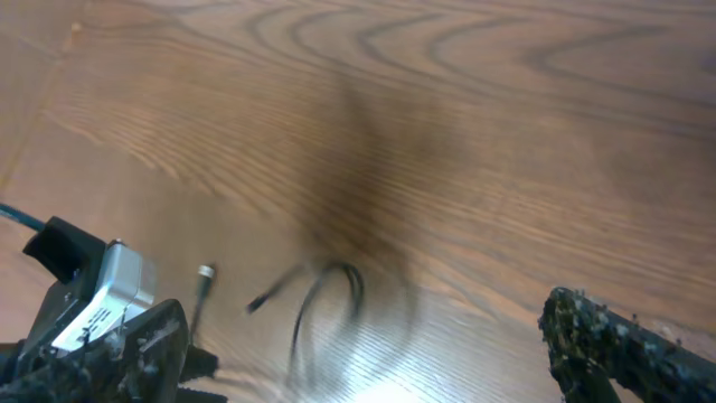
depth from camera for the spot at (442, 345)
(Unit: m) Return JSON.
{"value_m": 0.326}
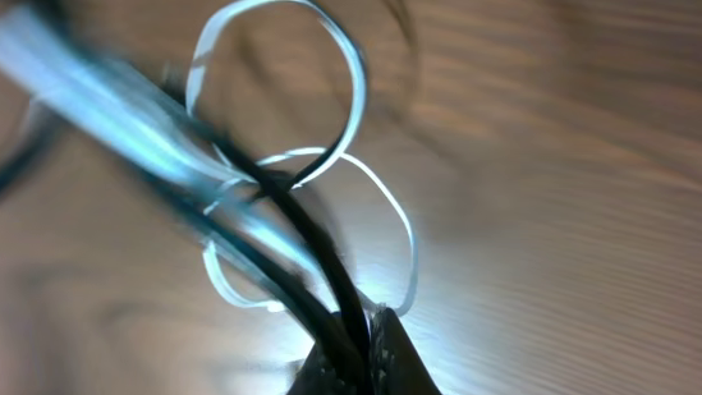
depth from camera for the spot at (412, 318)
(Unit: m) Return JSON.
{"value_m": 0.269}
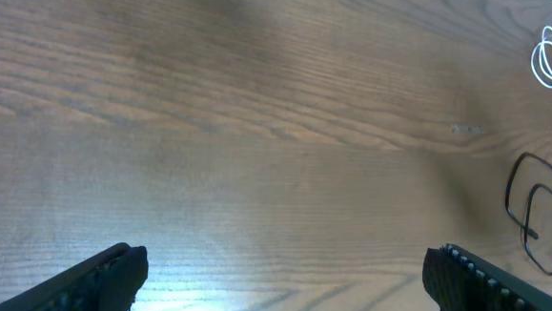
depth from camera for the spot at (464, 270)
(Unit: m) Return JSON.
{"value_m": 0.081}
